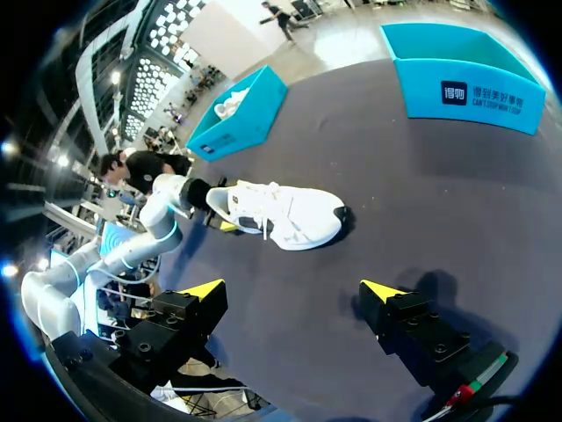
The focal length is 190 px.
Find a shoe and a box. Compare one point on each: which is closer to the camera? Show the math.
Shoe: pixel (301, 219), depth ≈ 28.1 cm
Box: pixel (217, 138), depth ≈ 55.4 cm
Compare the depths: 28.1 < 55.4
Closer to the camera: shoe
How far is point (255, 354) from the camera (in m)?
0.304
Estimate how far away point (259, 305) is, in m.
0.344
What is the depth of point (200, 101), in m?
5.234
